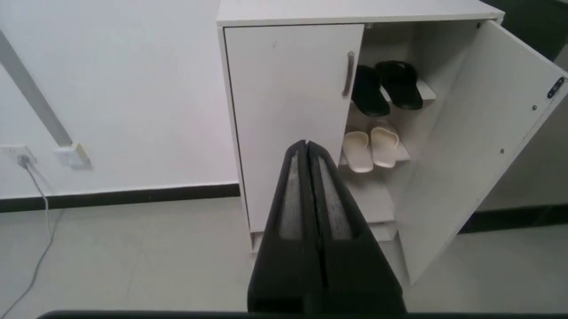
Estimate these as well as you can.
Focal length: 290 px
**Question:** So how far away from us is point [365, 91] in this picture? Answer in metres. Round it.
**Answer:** Roughly 0.68 metres

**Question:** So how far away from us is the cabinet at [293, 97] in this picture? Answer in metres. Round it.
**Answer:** Roughly 0.57 metres

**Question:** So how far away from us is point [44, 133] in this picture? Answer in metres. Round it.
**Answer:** Roughly 0.89 metres

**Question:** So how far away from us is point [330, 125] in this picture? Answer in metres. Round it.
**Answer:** Roughly 0.63 metres

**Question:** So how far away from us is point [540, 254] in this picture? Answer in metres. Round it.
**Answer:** Roughly 1.02 metres

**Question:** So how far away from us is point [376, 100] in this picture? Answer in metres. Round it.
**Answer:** Roughly 0.66 metres

